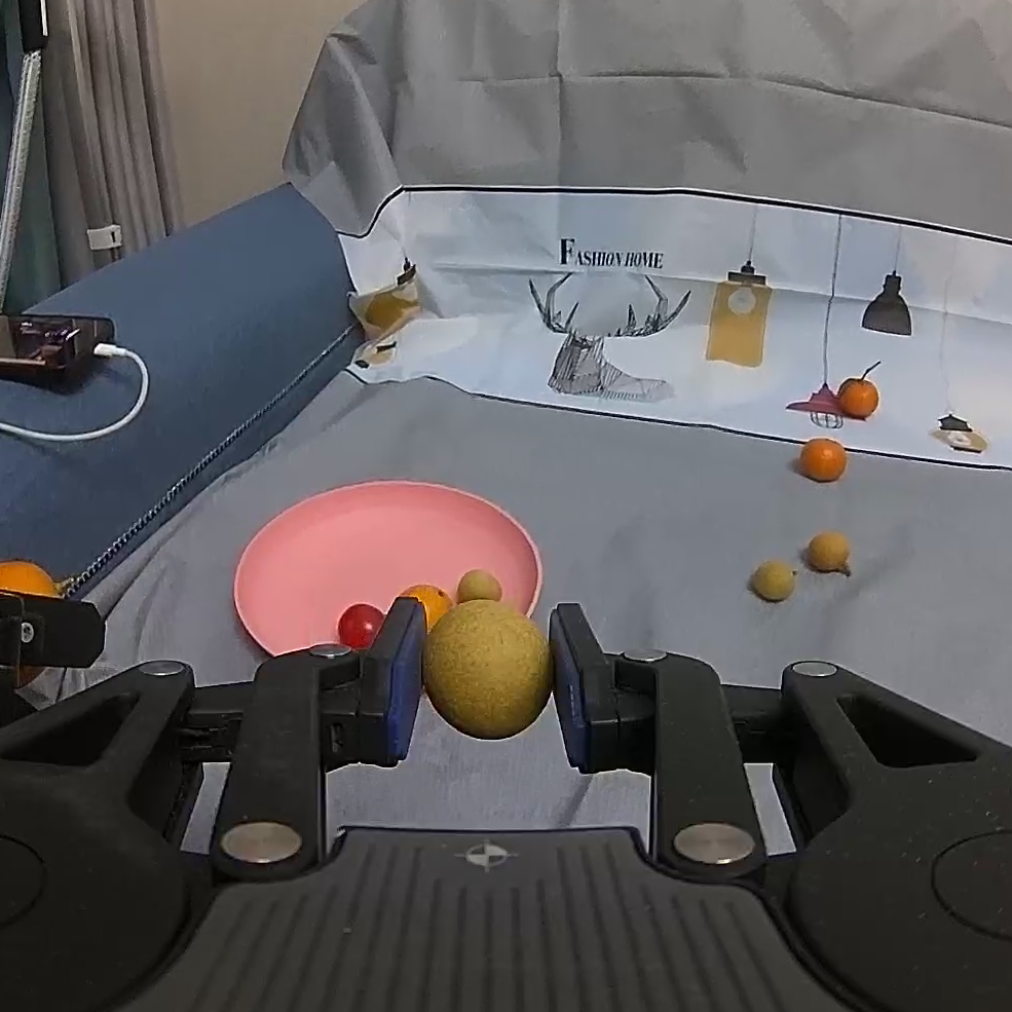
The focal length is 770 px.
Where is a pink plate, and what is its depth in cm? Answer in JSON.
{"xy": [363, 541], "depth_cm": 53.9}
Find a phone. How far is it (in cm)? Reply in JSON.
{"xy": [32, 347], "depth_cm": 45.4}
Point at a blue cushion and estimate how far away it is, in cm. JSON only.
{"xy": [237, 314], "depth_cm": 63.0}
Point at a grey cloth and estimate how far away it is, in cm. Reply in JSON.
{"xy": [950, 106], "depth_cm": 65.4}
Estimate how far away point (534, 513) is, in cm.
58.4
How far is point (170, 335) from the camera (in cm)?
55.9
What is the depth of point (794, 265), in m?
0.752
